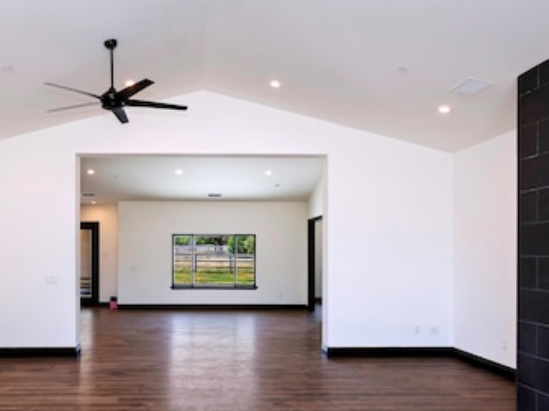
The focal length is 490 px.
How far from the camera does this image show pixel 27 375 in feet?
15.9

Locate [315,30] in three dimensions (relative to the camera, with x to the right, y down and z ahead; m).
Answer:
(0.30, -1.42, 4.25)

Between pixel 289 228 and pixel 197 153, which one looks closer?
pixel 197 153

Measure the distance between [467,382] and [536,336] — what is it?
141 cm

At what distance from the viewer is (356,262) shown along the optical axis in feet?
21.5

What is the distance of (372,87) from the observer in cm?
523

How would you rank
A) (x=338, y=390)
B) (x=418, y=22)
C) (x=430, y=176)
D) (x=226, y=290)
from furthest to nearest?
1. (x=226, y=290)
2. (x=430, y=176)
3. (x=338, y=390)
4. (x=418, y=22)

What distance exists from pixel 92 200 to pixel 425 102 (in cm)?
867

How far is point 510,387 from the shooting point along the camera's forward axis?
5.17m

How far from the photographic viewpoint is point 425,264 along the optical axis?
21.9 feet

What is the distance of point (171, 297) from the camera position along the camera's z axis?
11762 mm

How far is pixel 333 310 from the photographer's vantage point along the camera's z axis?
21.2 feet

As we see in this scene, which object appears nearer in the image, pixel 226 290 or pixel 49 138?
pixel 49 138

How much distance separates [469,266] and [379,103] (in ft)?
7.65

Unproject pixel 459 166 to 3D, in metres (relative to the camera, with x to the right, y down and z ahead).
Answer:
(2.29, -0.46, 6.70)

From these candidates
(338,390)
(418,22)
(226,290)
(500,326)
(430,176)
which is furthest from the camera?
(226,290)

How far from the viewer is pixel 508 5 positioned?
3600 mm

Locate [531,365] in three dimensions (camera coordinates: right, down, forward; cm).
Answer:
(203, 131, 417)

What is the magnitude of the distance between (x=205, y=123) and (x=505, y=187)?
351 centimetres

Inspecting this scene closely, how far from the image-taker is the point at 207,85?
6.15 meters

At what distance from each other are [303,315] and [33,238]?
21.0 feet

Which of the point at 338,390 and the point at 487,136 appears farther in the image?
the point at 487,136

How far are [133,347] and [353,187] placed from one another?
12.3 ft
